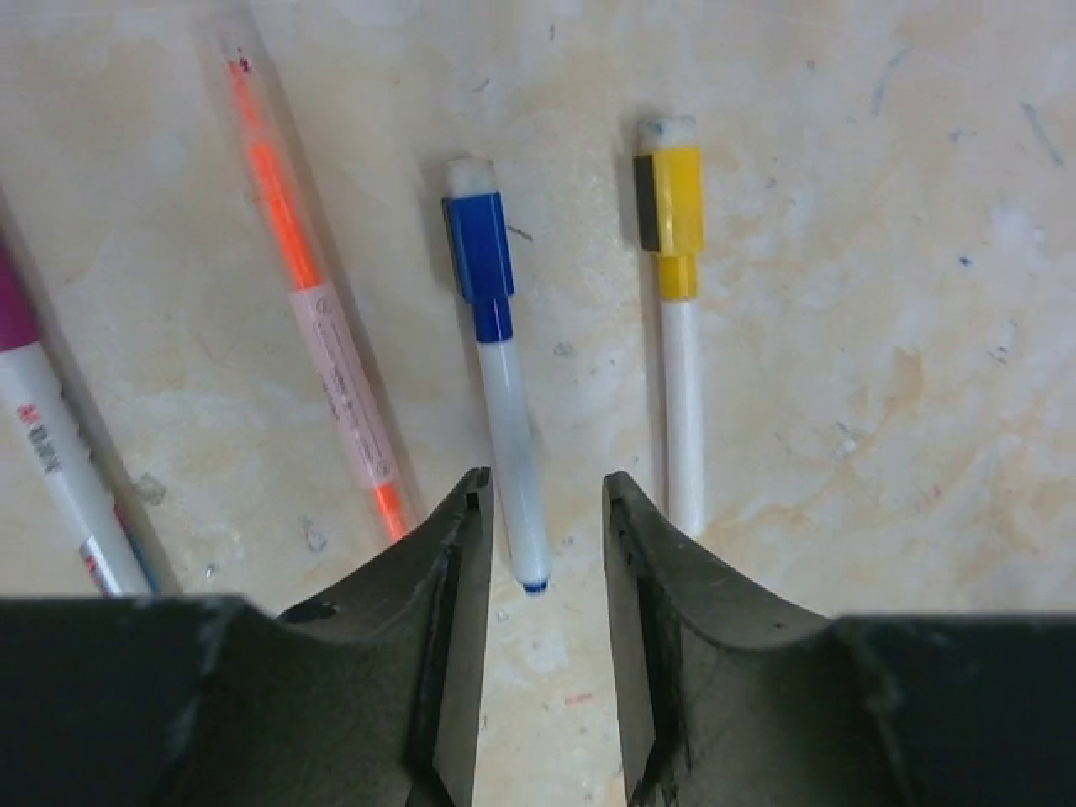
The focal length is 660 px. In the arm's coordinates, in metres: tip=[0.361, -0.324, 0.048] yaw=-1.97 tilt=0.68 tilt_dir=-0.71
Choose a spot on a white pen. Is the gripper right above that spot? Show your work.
White pen: pixel (473, 202)
Going straight down, the gripper lands at: (530, 458)
Error right in the picture ≈ -0.015 m
Error up in the picture ≈ 0.062 m
Picture right, in the arm's axes = (cos(yaw), sin(yaw)) = (cos(-1.97), sin(-1.97)) = (-0.389, -0.921)
Picture up, in the arm's axes = (-sin(yaw), cos(yaw)) = (0.921, -0.389)
Move = error right · picture right + error up · picture up = -0.015 · (-0.389, -0.921) + 0.062 · (0.921, -0.389) = (0.063, -0.010) m
New position = tip + move = (0.361, -0.324) + (0.063, -0.010) = (0.424, -0.334) m
Distance to move = √(0.063² + (-0.010)²) = 0.064 m
Lined up (within 0.02 m)? 0.064 ≥ 0.02, so no
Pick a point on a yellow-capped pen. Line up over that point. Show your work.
Yellow-capped pen: pixel (666, 160)
Going straight down, the gripper lands at: (530, 458)
Error right in the picture ≈ 0.028 m
Error up in the picture ≈ 0.072 m
Picture right, in the arm's axes = (cos(yaw), sin(yaw)) = (cos(-1.97), sin(-1.97)) = (-0.389, -0.921)
Picture up, in the arm's axes = (-sin(yaw), cos(yaw)) = (0.921, -0.389)
Move = error right · picture right + error up · picture up = 0.028 · (-0.389, -0.921) + 0.072 · (0.921, -0.389) = (0.055, -0.054) m
New position = tip + move = (0.361, -0.324) + (0.055, -0.054) = (0.416, -0.378) m
Distance to move = √(0.055² + (-0.054)²) = 0.077 m
Already lined up (within 0.02 m)? 0.077 ≥ 0.02, so no
